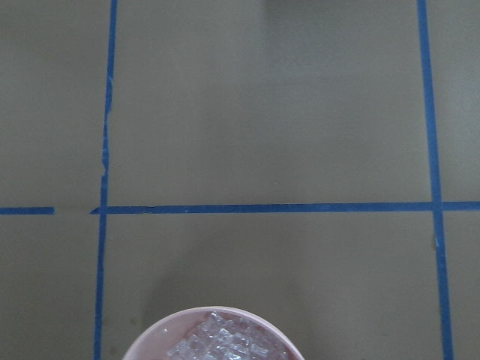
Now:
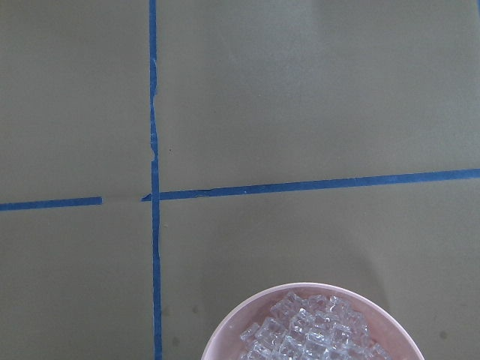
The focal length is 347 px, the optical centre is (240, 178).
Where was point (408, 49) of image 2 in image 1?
[349, 80]
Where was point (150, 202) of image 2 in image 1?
[98, 215]
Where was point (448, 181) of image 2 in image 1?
[377, 213]
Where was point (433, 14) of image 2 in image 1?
[376, 47]
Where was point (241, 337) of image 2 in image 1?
[168, 352]
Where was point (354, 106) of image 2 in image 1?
[294, 134]
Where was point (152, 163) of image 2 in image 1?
[102, 177]
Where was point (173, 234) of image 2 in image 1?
[117, 247]
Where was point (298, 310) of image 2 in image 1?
[219, 331]
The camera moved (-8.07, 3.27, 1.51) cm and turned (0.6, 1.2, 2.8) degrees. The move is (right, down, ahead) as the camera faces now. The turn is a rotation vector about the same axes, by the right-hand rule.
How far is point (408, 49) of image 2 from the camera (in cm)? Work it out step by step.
Match in image 1: (349, 80)
Lens distortion: small
Corrected for the turn = (349, 80) rotated by (-0.6, -1.2, -2.8) degrees = (336, 80)
Parallax in x = 336 - 408 = -72 px
Pixels from centre = 336 - 240 = 96 px
Depth = (focal length × move right - pixels from centre × move ahead) / parallax = (347 × (-8.07) - 96 × 1.51) / (-72) = (-2800.29 - 144.96) / (-72) = -2945.25 / (-72) = 40.9 cm
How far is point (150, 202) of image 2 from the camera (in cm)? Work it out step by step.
Match in image 1: (98, 215)
Lens distortion: small
Corrected for the turn = (98, 215) rotated by (-0.6, -1.2, -2.8) degrees = (91, 226)
Parallax in x = 91 - 150 = -59 px
Pixels from centre = 91 - 240 = -149 px
Depth = (focal length × move right - pixels from centre × move ahead) / parallax = (347 × (-8.07) - (-149) × 1.51) / (-59) = (-2800.29 - (-224.99)) / (-59) = -2575.3 / (-59) = 43.6 cm
